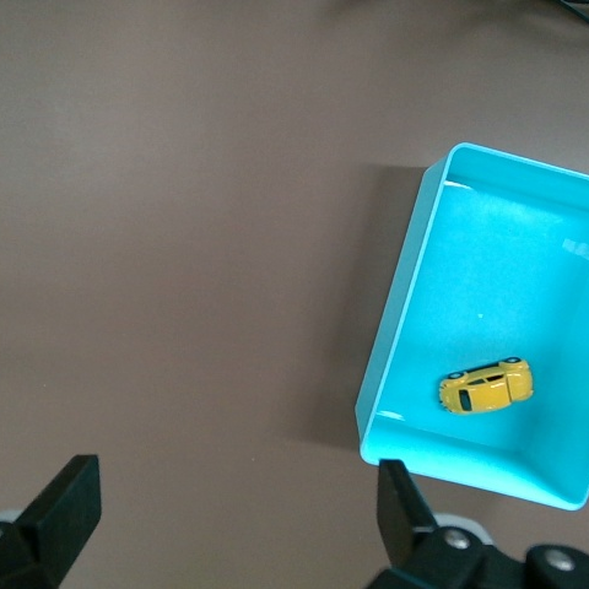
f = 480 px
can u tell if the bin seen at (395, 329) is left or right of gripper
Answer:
right
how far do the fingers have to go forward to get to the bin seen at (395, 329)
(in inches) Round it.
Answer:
12 in.
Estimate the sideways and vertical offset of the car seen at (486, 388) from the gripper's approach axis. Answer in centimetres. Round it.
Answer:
You'd move 25 cm to the right and 9 cm down.
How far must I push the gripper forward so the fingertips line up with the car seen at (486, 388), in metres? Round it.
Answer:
Something like 0.36 m.
